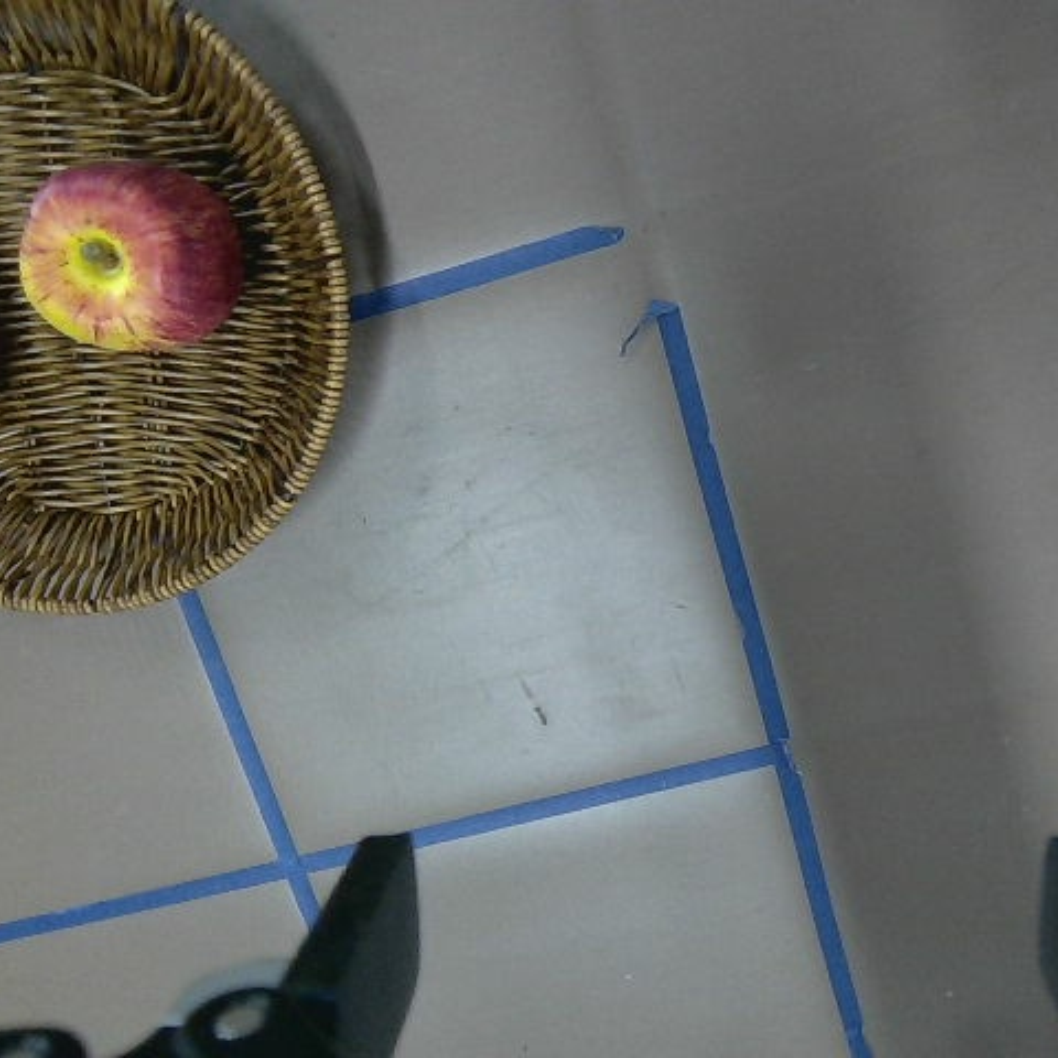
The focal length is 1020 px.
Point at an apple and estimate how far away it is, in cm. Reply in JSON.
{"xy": [128, 247], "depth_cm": 34.8}
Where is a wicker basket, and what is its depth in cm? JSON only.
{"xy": [111, 479], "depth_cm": 42.9}
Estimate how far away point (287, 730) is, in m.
0.458
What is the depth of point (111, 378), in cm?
41.9
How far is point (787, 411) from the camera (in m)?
0.418
